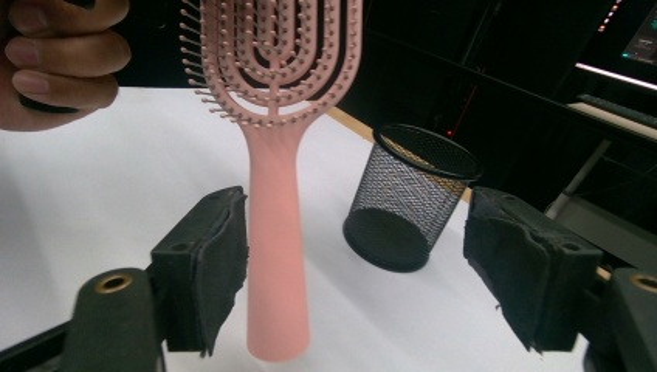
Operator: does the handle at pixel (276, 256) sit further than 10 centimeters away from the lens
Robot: Yes
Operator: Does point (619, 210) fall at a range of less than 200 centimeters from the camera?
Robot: Yes
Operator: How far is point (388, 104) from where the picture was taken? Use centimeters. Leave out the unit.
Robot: 200.2
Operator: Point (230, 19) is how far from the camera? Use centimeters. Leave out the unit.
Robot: 13.0
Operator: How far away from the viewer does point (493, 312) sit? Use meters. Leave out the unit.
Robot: 0.271
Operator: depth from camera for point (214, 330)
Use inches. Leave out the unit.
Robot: 2.9
